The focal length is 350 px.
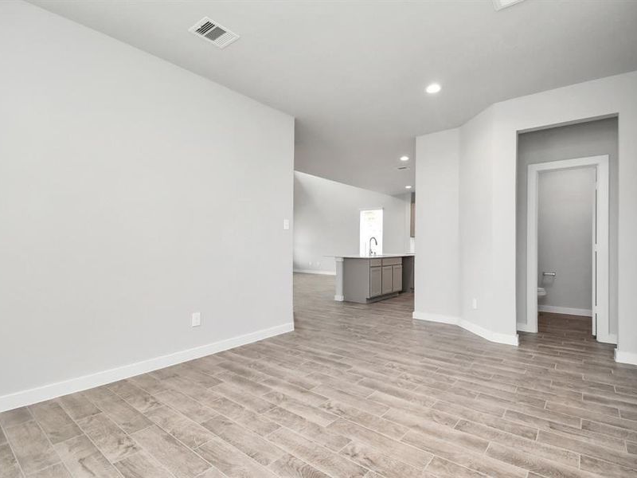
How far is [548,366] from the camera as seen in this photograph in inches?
127

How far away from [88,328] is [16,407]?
0.62m

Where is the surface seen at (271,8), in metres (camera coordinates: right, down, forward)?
(-0.34, -1.65, 2.49)

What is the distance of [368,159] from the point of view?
6792 millimetres

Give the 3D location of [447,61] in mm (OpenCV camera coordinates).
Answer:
(1177, -1619, 3159)

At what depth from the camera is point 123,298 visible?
2918 mm

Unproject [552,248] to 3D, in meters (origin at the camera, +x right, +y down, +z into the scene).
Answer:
(4.04, 0.16, 5.92)

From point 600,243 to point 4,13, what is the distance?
595 centimetres

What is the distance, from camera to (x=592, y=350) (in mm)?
3717

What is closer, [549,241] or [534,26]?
[534,26]

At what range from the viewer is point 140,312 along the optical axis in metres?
3.03

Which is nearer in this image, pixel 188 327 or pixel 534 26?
pixel 534 26

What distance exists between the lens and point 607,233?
3.95 meters

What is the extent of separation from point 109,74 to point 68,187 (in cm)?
100

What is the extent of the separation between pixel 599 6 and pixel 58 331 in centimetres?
453

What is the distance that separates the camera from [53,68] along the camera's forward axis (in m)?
2.58

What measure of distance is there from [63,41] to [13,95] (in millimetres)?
578

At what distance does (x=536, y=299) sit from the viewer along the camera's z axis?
14.5ft

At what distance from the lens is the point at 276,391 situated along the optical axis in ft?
8.68

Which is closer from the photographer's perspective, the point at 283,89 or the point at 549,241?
the point at 283,89

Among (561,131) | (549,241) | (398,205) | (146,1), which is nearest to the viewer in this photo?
(146,1)

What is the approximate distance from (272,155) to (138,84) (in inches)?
64.5

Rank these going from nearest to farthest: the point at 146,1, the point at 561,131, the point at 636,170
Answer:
the point at 146,1, the point at 636,170, the point at 561,131
